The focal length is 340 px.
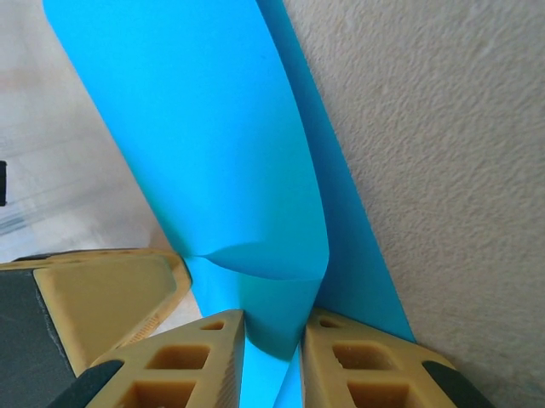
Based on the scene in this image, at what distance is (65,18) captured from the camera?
11.2cm

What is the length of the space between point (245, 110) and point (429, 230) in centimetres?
4.5

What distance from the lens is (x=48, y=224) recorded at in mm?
374

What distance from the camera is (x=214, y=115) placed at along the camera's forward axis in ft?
0.27

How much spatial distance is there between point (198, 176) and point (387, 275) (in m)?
0.06

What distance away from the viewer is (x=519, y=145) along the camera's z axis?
0.04 m

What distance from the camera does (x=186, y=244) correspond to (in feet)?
0.42

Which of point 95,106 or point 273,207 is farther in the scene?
point 95,106

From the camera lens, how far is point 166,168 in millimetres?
112

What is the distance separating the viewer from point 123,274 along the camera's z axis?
0.11 meters

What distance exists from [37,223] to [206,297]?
1.368ft

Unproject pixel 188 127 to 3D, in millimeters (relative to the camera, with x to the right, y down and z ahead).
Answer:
(-23, -20, 92)

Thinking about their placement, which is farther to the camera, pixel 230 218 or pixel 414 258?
pixel 230 218

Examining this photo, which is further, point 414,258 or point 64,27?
point 64,27

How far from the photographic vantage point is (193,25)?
0.07 meters

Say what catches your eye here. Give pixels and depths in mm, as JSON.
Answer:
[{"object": "paper", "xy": [213, 136], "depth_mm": 86}, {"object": "tabletop", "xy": [442, 127], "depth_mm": 50}]

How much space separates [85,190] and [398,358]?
0.20 meters

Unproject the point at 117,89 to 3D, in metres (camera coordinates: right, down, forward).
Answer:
(-0.052, -0.038, 0.113)
